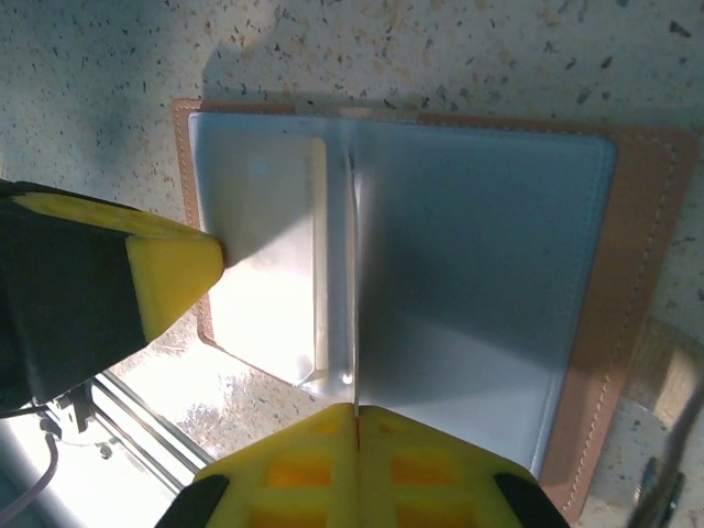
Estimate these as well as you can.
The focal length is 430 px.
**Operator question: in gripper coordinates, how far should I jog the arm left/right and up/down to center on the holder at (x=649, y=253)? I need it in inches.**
right: 2.5, up: 1.3

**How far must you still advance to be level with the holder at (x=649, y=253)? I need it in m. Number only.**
0.017

